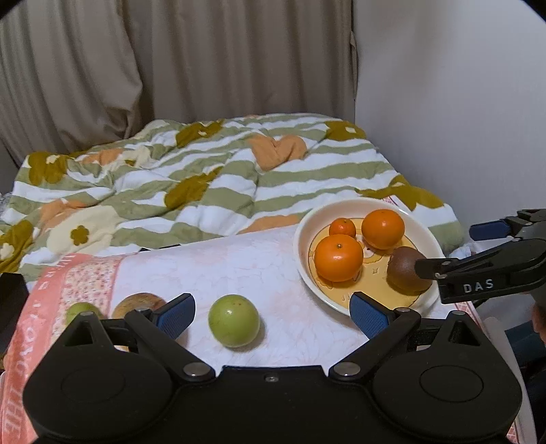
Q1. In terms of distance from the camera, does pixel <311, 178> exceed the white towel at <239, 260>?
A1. Yes

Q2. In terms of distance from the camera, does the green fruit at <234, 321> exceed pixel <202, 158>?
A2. No

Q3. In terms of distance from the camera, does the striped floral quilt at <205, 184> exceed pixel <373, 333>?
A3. Yes

